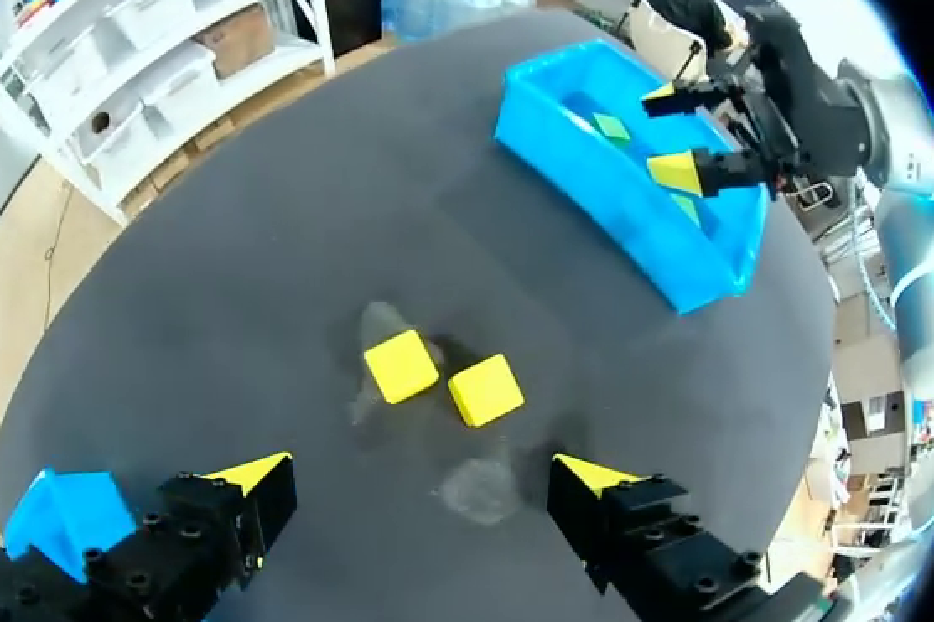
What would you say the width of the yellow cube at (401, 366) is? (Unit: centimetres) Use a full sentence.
Side to side, the width of the yellow cube at (401, 366) is about 3.1 centimetres.
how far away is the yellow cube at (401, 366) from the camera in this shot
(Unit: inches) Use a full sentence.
The distance from the camera to the yellow cube at (401, 366) is 7.3 inches.
